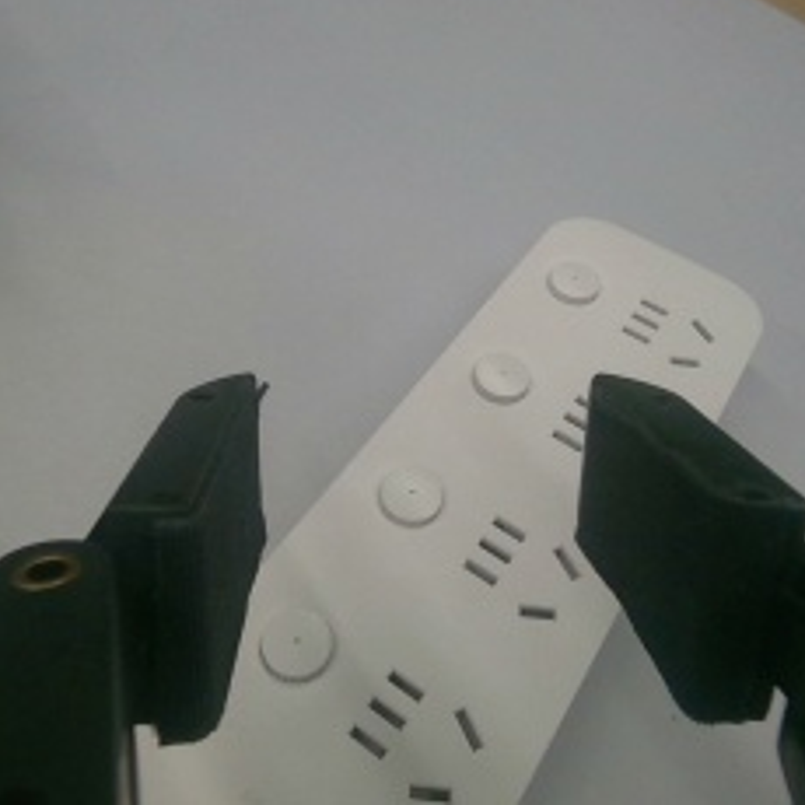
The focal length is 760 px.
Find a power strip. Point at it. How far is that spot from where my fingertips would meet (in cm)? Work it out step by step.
Where the fingertips would meet: pixel (402, 428), depth ≈ 11.2 cm
Power strip: pixel (432, 603), depth ≈ 16.1 cm
Forward = object depth - fingertip depth = 16.1 - 11.2 = 4.9 cm
Right of the fingertips ≈ 1.0 cm
Down from the fingertips ≈ 4.0 cm
Distance = √(forward² + right² + down²) = √(4.9² + 1.0² + 4.0²) = 6.4 cm
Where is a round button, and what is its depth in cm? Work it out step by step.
Pixel: (299, 635)
Edge pixels: (260, 645), (334, 645)
Size in the image = 334 - 260 = 74 px
Physical size ≈ 1.5 cm
Distance from the camera = focal length · physical size / size in the image = 760 · 1.5 / 74 = 15.4 cm
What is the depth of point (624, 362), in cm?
20.2
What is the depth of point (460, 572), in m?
0.166
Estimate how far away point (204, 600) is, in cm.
7.1
